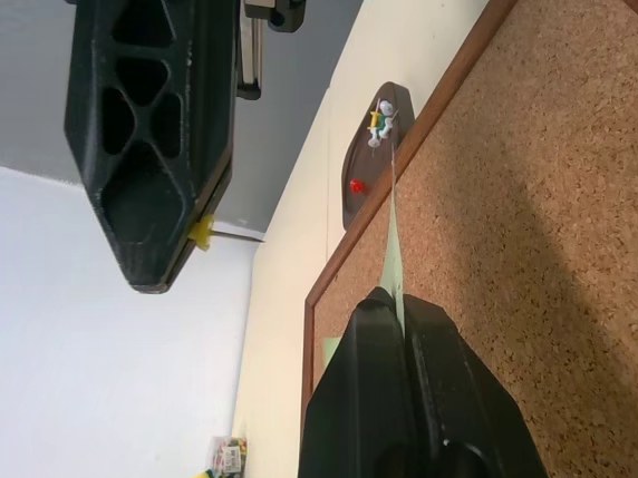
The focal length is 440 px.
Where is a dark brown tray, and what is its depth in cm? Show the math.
Position in the image: (365, 162)
Endpoints: (342, 198), (405, 88)
Size in the image = √((405 - 342)² + (198 - 88)²) = 127 px
True size ≈ 9.3 cm
Distance = focal length × true size / size in the image = 440 × 9.3 / 127 = 32.2 cm
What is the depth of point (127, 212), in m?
0.072
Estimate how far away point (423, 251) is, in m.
0.198
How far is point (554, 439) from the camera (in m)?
0.111
